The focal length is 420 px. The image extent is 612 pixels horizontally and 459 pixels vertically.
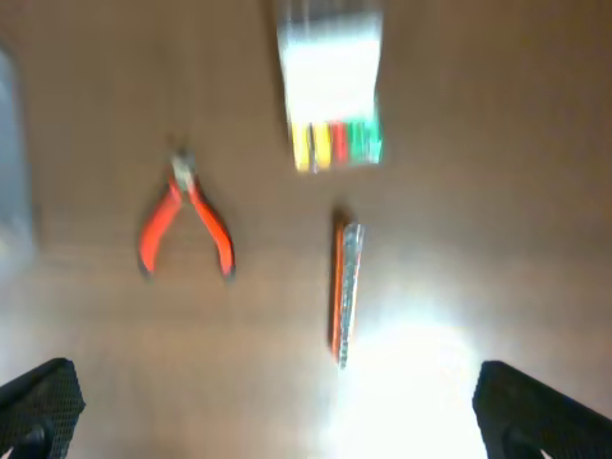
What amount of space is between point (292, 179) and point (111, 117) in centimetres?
14.7

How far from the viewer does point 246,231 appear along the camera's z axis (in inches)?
13.21

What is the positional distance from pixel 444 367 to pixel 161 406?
0.852ft

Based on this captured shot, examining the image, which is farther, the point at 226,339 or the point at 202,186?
the point at 226,339

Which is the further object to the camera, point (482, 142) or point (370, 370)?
point (370, 370)

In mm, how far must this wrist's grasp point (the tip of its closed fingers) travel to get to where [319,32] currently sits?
247

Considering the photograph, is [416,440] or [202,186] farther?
[416,440]

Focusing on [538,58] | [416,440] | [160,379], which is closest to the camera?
[538,58]

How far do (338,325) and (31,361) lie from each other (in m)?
0.275

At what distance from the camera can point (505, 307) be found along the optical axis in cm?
37.2

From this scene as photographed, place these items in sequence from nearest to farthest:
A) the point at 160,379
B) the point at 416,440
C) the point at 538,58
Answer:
the point at 538,58, the point at 160,379, the point at 416,440

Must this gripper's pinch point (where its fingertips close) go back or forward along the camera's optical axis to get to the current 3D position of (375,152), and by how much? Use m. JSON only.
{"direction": "forward", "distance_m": 0.211}

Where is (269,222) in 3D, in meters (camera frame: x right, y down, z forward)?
(-0.030, -0.006, 0.335)

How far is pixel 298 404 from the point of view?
14.96 inches

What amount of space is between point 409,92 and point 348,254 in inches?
5.22

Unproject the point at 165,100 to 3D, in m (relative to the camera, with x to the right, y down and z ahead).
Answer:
(-0.107, -0.098, 0.306)

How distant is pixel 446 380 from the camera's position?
0.386 m

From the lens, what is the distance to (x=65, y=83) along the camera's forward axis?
0.296 metres

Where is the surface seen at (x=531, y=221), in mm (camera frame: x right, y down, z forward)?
(184, -7, 354)

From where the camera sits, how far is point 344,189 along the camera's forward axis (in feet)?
1.094

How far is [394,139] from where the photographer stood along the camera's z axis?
32.7 cm

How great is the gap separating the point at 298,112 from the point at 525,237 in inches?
8.56

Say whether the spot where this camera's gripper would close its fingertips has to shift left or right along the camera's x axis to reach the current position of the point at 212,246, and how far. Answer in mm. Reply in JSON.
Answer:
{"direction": "left", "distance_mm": 70}

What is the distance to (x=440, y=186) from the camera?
1.114 ft

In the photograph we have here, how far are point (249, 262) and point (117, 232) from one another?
0.110 meters

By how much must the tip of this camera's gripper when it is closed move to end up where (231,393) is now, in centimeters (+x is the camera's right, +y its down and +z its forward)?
(-6.0, 11.5, 27.7)

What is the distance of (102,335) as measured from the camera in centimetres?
34.8
